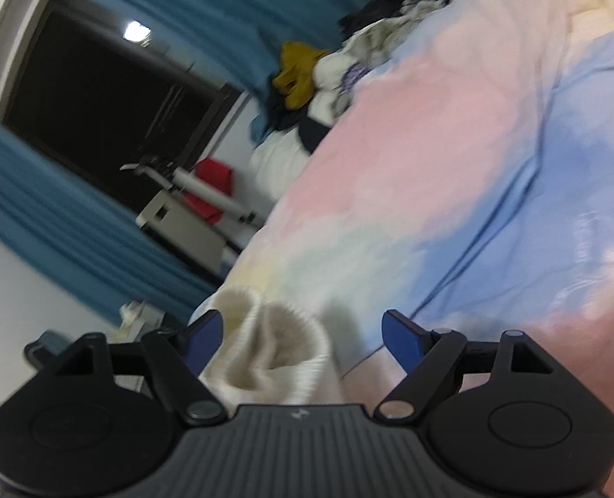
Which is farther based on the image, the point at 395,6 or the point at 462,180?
the point at 395,6

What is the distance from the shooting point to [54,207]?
5.169ft

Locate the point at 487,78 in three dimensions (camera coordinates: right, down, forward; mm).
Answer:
(204, -190, 290)

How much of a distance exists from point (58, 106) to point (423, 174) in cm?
213.4

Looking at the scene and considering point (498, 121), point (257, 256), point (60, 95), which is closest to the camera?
point (498, 121)

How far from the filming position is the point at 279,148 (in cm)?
118.0

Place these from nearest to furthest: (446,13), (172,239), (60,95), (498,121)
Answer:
(498,121) < (446,13) < (172,239) < (60,95)

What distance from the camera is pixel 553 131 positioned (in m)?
0.203

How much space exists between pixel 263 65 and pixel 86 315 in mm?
1982

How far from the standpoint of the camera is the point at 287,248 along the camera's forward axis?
0.511 metres

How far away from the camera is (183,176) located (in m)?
1.336

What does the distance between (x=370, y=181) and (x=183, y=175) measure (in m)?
1.140

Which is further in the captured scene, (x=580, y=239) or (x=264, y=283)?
(x=264, y=283)

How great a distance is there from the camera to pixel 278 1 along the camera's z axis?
1187 mm

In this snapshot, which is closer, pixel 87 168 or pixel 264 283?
pixel 264 283

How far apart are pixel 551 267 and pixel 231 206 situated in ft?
4.494

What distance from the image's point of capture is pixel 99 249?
177.1cm

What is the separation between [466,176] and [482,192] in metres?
0.031

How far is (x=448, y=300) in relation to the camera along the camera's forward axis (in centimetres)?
23.2

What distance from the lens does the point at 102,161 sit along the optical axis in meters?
1.660

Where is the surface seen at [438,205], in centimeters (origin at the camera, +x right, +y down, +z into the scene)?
(12.3, -4.0, 28.8)

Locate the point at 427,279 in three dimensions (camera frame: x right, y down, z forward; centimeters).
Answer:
(9.9, 2.5, 25.5)

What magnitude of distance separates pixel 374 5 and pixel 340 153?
3.617ft
